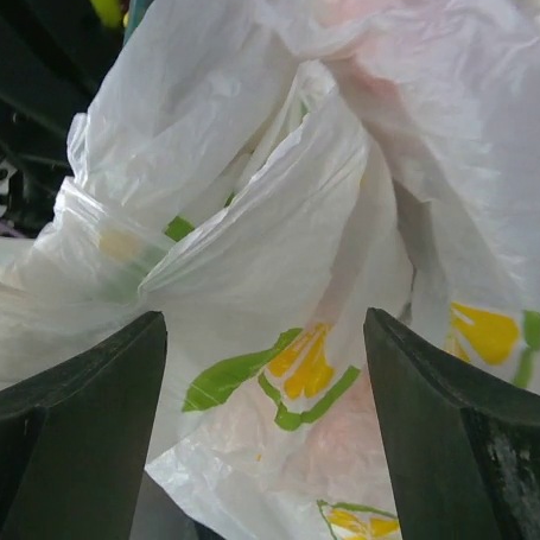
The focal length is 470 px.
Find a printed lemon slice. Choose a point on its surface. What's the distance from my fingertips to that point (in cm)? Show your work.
Where the fingertips would meet: at (264, 319), depth ≈ 14.9 cm
Printed lemon slice: at (500, 337), depth ≈ 14.7 cm
Forward = object depth - fingertip depth = 14.7 - 14.9 = -0.2 cm
Right of the fingertips ≈ 7.5 cm
Down from the fingertips ≈ 0.6 cm
Straight-line distance = √(forward² + right² + down²) = √((-0.2)² + 7.5² + 0.6²) = 7.5 cm
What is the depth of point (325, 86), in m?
0.151
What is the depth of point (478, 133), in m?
0.145
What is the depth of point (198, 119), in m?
0.146
